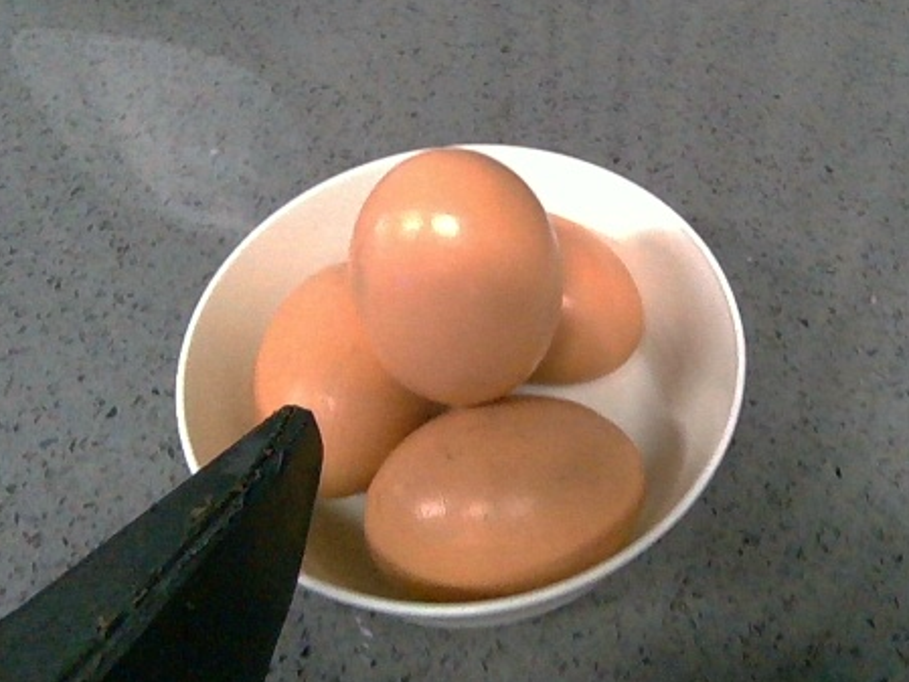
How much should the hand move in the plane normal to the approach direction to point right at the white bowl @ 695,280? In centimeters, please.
Right by 2.1 centimeters and down by 2.9 centimeters
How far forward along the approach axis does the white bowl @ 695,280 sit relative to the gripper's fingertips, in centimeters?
Approximately 8.1 centimeters
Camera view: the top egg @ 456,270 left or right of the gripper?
Left
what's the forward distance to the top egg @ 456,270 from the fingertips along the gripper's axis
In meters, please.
Approximately 0.045 meters
